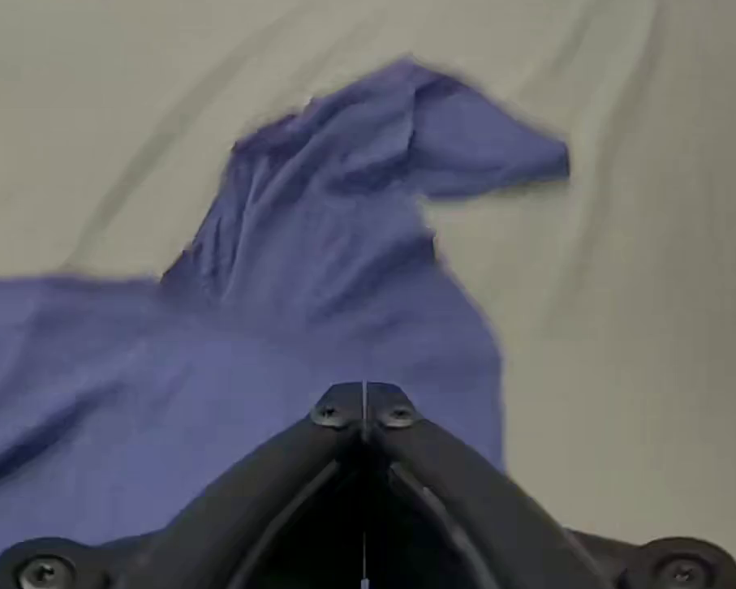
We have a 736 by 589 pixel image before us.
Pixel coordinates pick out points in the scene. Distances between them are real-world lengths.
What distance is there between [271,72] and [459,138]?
187 mm

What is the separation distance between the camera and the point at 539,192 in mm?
303

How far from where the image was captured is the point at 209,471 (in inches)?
8.88

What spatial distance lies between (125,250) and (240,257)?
0.306 ft

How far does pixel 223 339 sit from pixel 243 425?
51 mm

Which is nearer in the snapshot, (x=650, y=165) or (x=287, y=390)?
(x=287, y=390)

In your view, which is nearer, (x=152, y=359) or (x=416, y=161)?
(x=152, y=359)

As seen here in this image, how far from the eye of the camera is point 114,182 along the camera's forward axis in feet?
1.06

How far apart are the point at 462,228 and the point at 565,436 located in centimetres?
14.4

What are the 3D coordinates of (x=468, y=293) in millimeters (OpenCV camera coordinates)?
(60, 0, 273)

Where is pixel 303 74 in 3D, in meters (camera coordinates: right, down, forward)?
(-0.057, -0.192, 0.370)

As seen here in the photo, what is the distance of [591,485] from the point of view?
0.22m

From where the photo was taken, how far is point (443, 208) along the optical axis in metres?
0.30

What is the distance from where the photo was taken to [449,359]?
0.807 ft

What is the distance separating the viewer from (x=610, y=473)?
0.22m

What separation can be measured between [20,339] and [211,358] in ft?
0.49

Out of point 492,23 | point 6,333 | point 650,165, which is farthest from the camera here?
point 492,23

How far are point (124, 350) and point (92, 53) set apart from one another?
0.38m

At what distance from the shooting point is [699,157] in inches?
12.23

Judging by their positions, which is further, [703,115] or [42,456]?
[703,115]

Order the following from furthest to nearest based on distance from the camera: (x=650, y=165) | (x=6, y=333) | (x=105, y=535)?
(x=650, y=165)
(x=6, y=333)
(x=105, y=535)

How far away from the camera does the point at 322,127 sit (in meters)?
0.32

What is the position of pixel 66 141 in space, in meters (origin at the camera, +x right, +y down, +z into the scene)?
(-0.280, -0.126, 0.348)
